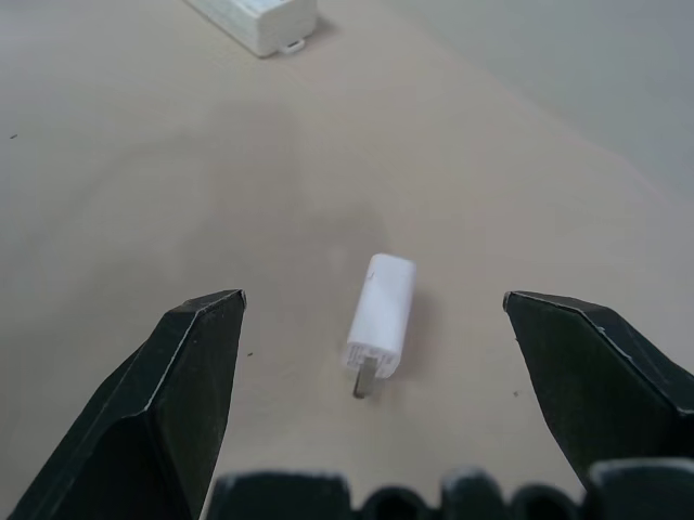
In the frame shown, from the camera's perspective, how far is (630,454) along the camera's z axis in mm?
63

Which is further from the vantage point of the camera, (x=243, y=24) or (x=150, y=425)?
(x=243, y=24)

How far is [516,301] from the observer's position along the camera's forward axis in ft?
0.32

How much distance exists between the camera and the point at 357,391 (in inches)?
7.17

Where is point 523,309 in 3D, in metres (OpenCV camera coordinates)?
(0.041, 0.011, 0.096)

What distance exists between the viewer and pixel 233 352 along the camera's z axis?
0.10 meters

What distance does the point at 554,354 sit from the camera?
0.272 ft

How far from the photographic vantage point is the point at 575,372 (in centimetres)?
7.6

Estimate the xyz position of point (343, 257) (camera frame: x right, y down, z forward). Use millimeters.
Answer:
(1, -1, 223)

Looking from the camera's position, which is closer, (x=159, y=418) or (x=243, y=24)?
(x=159, y=418)

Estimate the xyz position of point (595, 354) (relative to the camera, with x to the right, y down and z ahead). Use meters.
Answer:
(0.042, 0.016, 0.070)

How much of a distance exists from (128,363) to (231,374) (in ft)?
0.10

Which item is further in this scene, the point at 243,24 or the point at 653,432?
the point at 243,24

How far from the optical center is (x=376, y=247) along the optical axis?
22.8cm

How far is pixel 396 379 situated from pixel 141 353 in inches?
5.49

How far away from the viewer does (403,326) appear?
17.7 centimetres

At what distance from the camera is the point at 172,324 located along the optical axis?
0.07 meters

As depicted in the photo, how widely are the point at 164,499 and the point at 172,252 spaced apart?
0.17 meters

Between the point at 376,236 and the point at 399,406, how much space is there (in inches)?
3.56

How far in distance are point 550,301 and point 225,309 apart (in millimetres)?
66
